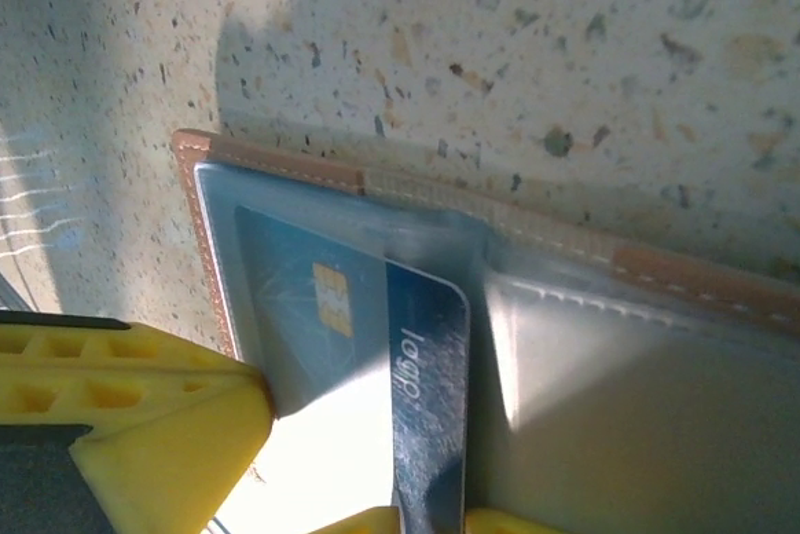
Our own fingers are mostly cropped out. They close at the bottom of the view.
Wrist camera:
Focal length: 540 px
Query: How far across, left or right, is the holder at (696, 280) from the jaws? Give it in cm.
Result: Right: 2.7 centimeters.
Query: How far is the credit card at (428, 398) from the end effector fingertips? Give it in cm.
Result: 2.9 centimeters.
